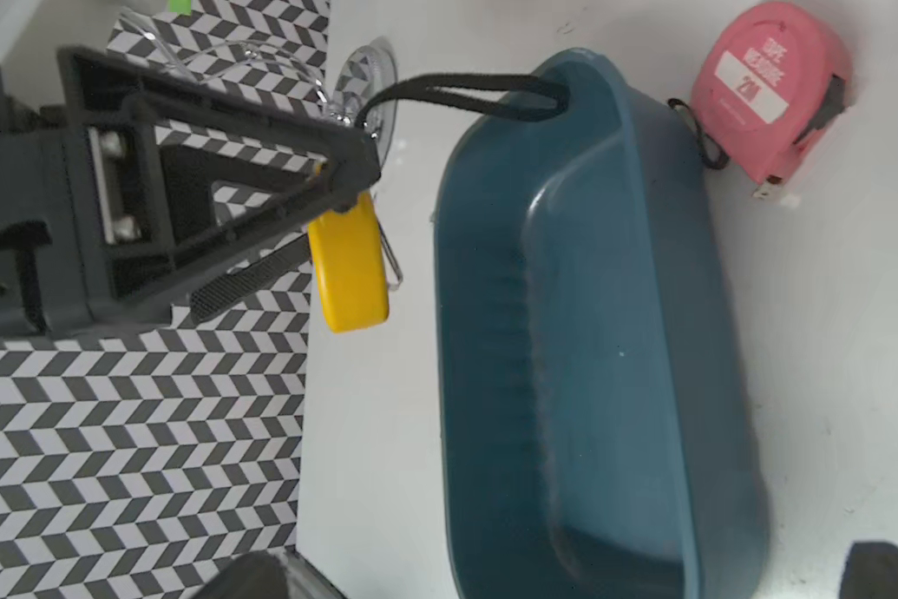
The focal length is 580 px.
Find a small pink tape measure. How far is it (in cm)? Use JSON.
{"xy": [769, 95], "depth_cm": 22.0}
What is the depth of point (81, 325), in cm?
14.7
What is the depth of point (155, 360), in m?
0.644
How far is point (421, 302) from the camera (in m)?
0.460
